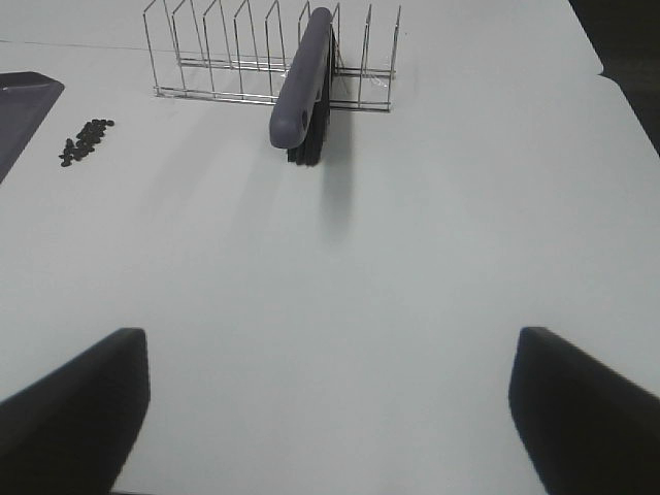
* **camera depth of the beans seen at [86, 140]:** 589 mm
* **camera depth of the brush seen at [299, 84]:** 449 mm
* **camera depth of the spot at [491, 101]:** 653 mm
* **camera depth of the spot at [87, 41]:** 745 mm
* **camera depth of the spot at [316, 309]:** 436 mm
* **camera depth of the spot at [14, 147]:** 578 mm
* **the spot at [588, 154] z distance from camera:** 581 mm
